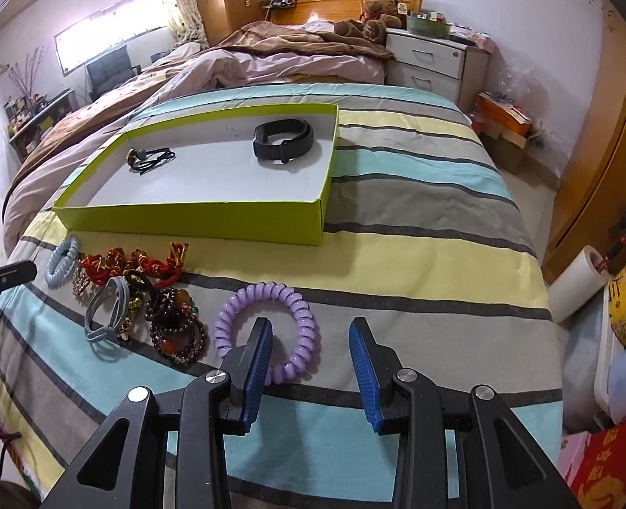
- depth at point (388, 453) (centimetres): 8.7
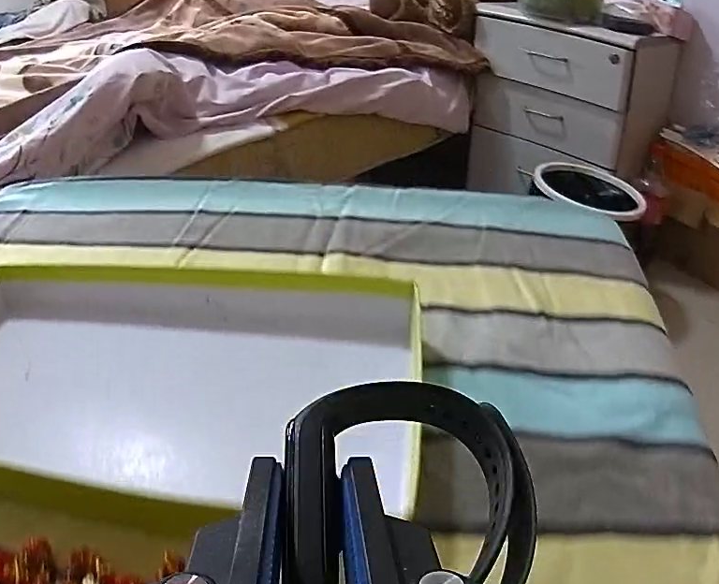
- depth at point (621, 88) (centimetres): 108.2
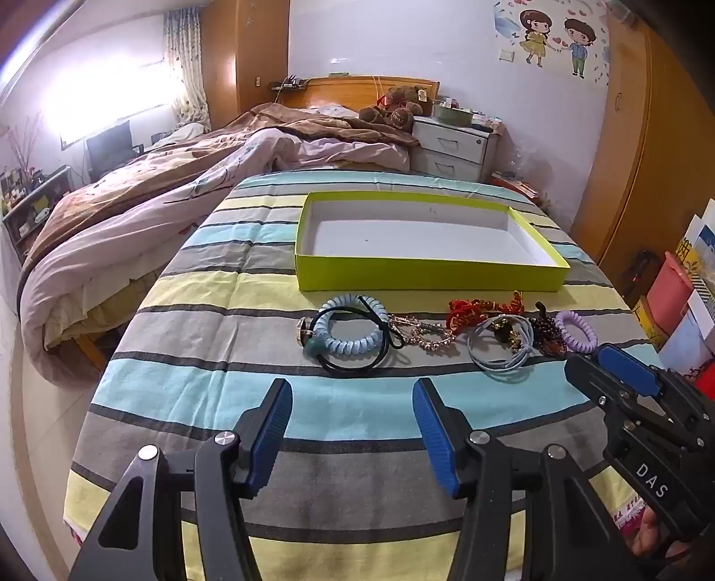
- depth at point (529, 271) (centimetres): 22.3
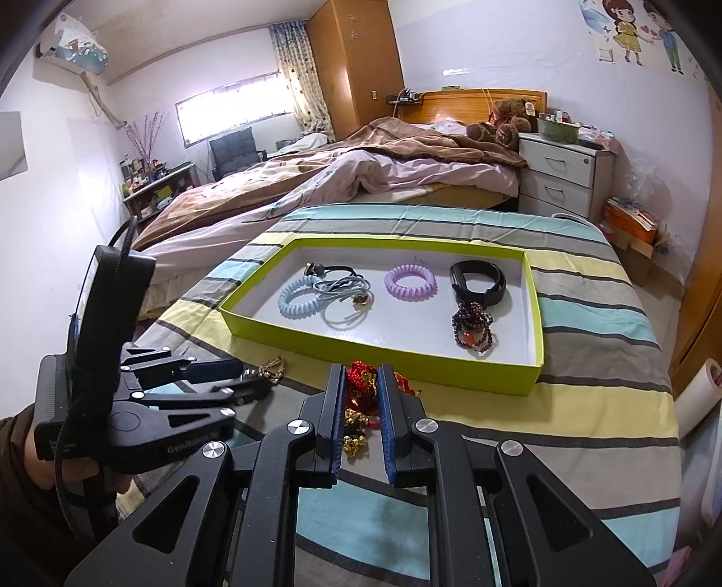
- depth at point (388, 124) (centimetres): 190.5
